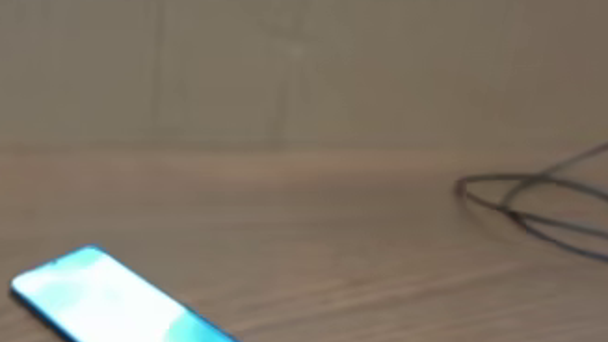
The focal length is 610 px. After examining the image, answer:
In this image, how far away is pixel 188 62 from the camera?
2.029 ft

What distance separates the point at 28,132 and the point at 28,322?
0.278 m

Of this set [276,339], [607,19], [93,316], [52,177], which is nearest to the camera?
[93,316]

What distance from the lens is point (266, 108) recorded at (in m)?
0.679

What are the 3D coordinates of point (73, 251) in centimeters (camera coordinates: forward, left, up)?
(43.3, 17.4, -6.1)

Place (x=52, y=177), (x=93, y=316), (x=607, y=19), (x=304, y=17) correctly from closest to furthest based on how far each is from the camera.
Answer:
1. (x=93, y=316)
2. (x=52, y=177)
3. (x=304, y=17)
4. (x=607, y=19)

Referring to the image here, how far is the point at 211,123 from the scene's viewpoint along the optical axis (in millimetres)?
657

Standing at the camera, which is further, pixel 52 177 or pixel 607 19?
pixel 607 19

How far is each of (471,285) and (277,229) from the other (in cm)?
16.1

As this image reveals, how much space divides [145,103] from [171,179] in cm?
9.6

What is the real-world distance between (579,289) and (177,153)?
15.28 inches

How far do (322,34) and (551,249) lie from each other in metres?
0.309

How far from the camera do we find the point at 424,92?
75.9 cm

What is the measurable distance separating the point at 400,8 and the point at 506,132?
0.248m

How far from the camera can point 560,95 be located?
33.53 inches

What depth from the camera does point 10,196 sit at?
1.598ft

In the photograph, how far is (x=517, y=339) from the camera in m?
0.450

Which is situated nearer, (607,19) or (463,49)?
(463,49)

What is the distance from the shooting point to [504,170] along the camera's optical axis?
2.462 feet

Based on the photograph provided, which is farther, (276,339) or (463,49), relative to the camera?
(463,49)

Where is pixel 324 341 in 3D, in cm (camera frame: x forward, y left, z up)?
(40.3, -1.2, -11.4)

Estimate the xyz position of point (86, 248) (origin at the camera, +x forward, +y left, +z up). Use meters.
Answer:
(0.425, 0.161, -0.057)

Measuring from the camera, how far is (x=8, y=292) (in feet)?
1.233
